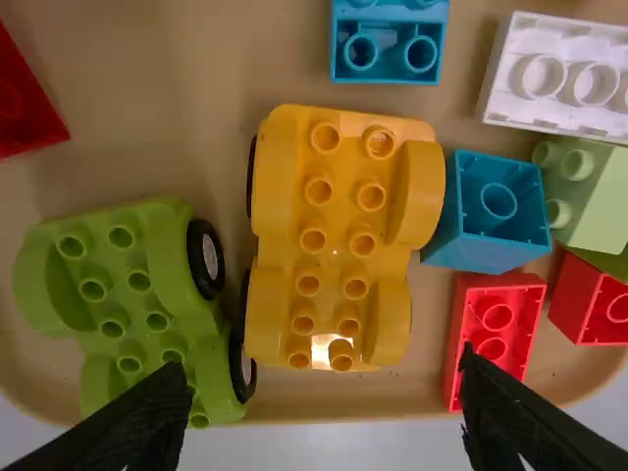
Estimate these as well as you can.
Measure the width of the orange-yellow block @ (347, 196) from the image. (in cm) 5.4
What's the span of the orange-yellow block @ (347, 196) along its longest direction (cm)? 8.9
